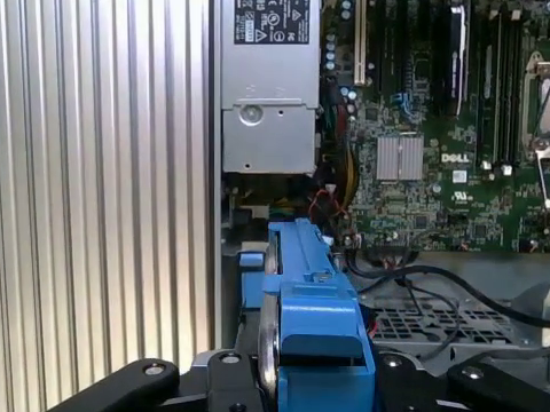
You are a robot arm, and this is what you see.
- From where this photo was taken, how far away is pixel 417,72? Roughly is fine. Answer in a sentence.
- The depth of pixel 417,72 is 0.44 m.
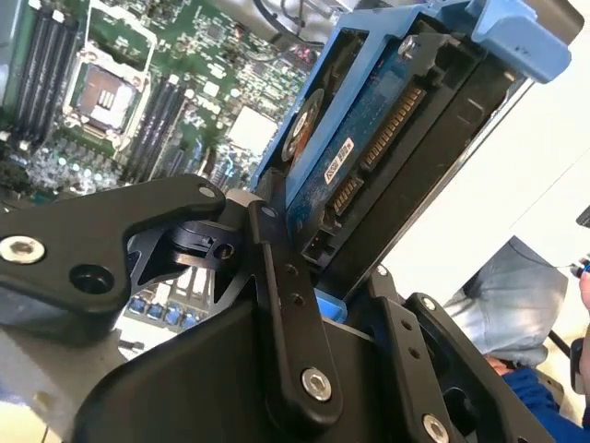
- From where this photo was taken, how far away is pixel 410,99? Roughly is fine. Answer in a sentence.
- The depth of pixel 410,99 is 0.09 m.
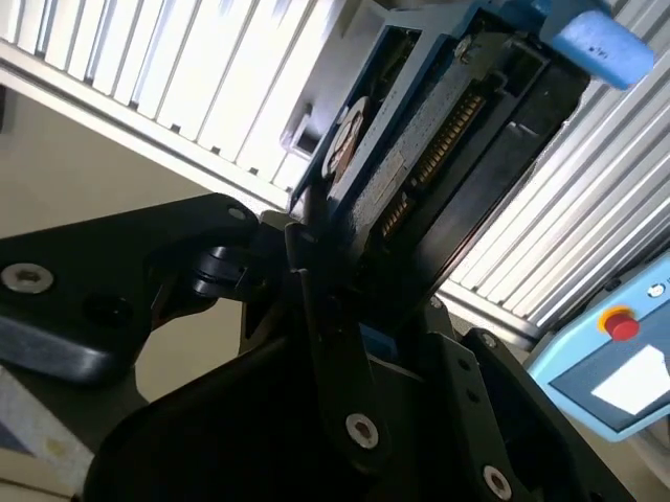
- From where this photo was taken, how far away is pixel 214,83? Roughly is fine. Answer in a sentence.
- The depth of pixel 214,83 is 0.36 m.
